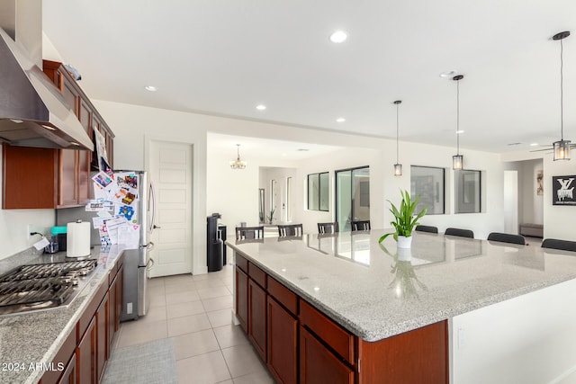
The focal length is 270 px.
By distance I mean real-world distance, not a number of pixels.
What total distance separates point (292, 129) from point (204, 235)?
2723 mm

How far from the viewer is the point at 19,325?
1119 millimetres

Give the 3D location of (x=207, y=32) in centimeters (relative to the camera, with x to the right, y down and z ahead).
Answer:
(-71, -140, 232)

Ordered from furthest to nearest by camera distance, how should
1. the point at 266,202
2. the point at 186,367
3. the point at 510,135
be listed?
the point at 266,202 → the point at 510,135 → the point at 186,367

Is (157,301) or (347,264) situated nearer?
(347,264)

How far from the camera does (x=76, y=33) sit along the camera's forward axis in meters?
2.36

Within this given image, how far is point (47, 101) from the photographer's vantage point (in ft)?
4.11

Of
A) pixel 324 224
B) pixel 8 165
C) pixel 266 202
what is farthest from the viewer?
pixel 266 202

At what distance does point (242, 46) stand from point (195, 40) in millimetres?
424

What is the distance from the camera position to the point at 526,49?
8.27 ft

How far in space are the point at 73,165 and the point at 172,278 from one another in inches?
112

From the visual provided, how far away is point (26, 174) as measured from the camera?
6.06 feet

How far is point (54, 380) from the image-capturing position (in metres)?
1.04

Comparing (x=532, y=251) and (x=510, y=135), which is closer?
(x=532, y=251)

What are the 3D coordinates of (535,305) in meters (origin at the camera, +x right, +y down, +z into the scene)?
(1.64, 0.75, 1.76)

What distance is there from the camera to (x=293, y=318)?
5.25 feet

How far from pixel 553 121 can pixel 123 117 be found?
7.59 metres

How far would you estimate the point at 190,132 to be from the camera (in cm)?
460

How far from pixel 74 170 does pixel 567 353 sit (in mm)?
4160

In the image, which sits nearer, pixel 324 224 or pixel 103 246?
pixel 103 246

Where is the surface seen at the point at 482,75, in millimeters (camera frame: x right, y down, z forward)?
(2270, -1363, 3090)

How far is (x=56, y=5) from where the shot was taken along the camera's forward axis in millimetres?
2021

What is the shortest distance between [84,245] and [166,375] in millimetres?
1281
